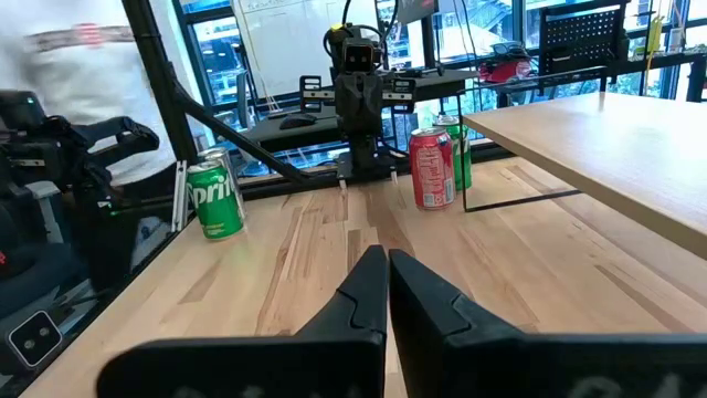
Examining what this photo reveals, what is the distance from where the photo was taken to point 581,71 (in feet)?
6.975

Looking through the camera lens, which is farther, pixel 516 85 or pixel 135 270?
pixel 516 85

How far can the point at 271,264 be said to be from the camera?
0.499 metres

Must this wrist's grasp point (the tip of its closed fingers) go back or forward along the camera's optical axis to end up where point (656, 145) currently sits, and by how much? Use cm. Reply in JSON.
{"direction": "forward", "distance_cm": 15.7}

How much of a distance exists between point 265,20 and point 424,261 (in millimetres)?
3193

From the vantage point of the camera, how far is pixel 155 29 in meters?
0.655

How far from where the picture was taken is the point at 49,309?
1.275ft

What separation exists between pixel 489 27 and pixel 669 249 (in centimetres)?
347.5

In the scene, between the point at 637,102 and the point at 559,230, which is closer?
the point at 637,102

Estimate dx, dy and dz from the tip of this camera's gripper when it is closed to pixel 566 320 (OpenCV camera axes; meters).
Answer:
(0.173, 0.090, 0.208)

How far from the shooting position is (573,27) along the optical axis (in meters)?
2.040

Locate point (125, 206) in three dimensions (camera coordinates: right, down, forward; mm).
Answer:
(-543, 17, 818)

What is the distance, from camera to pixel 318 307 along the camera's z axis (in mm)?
393

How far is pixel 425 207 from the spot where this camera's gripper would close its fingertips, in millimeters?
473

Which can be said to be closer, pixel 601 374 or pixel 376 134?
pixel 601 374

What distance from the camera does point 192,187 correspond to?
22.06 inches

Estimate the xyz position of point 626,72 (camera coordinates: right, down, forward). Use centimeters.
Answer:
(161.0, -76.3, 214.4)

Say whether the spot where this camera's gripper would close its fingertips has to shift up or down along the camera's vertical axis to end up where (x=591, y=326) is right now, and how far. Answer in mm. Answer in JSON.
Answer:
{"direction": "down", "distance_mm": 92}

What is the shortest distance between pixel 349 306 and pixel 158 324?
431 millimetres

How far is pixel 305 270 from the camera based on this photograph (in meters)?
0.469

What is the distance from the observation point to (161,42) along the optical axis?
672 millimetres

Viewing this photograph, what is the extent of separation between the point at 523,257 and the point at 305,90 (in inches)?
15.65

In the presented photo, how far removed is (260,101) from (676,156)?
11.058 ft

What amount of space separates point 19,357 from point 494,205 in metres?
0.595

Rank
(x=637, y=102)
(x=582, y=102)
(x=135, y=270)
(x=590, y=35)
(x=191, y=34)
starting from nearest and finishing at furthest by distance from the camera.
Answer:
(x=637, y=102) → (x=582, y=102) → (x=135, y=270) → (x=590, y=35) → (x=191, y=34)

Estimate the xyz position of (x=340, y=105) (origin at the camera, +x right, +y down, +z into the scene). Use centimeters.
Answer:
(-3.0, -14.2, 54.9)

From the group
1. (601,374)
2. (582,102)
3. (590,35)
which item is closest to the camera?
(601,374)
